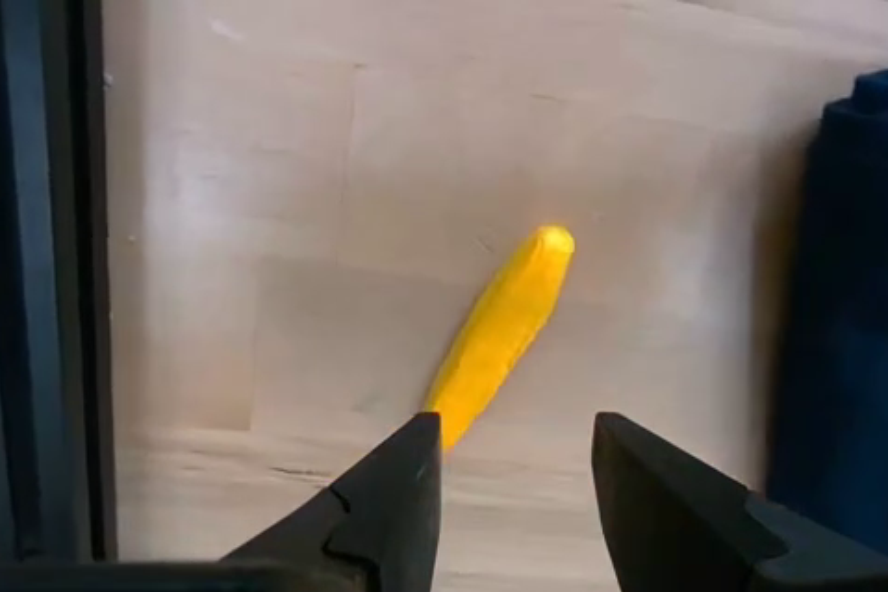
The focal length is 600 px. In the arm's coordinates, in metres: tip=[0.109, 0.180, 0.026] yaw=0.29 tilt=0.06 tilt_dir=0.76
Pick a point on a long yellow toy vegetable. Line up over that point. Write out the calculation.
Long yellow toy vegetable: at (516, 303)
Where the gripper would land: (507, 371)
Gap right in the image ≈ 0.002 m
Gap up in the image ≈ 0.017 m
Image right, in the arm's axes = (cos(yaw), sin(yaw)) = (cos(0.29), sin(0.29)) = (0.958, 0.286)
Image up, in the arm's axes = (-sin(yaw), cos(yaw)) = (-0.286, 0.958)
Move = gap right × image right + gap up × image up = 0.002 × (0.958, 0.286) + 0.017 × (-0.286, 0.958) = (-0.003, 0.017) m
New position = tip + move = (0.109, 0.180) + (-0.003, 0.017) = (0.106, 0.197) m
Distance to move = √((-0.003)² + 0.017²) = 0.017 m
Lined up to begin with (within 0.02 m)? 0.017 < 0.02, so yes
